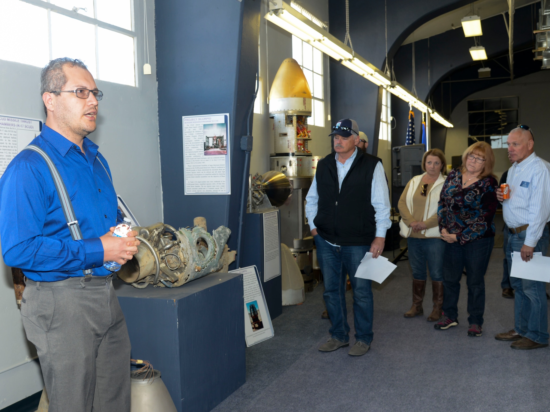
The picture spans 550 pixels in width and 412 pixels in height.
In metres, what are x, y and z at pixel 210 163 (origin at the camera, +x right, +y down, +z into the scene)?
(-0.53, -0.35, 3.87)

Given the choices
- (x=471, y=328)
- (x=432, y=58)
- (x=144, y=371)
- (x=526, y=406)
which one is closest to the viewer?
(x=144, y=371)

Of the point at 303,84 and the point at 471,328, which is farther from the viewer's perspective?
the point at 303,84

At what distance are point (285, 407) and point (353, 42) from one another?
693 cm

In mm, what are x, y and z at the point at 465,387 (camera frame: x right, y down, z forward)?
(1250, 1191, 3096)

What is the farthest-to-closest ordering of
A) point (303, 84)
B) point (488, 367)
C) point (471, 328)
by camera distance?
point (303, 84) → point (471, 328) → point (488, 367)

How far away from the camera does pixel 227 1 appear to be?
3.71m

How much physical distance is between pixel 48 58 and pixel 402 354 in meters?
3.32

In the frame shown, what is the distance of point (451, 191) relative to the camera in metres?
3.96

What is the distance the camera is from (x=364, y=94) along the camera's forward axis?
8.10 metres

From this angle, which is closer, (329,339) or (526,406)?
(526,406)

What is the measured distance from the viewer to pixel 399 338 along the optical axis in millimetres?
4052

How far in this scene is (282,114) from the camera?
556 cm

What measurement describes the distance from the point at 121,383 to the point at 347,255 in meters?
2.00

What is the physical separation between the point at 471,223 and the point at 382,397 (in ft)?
5.57

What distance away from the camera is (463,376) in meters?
3.27

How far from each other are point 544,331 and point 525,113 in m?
17.4

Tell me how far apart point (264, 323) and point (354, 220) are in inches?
50.7

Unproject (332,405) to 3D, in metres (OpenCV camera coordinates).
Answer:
(0.35, 1.22, 2.88)

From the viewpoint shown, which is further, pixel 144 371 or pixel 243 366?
pixel 243 366

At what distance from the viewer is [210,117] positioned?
3808 millimetres

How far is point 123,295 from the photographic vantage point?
2.76 m

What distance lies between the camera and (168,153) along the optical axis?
3974 millimetres
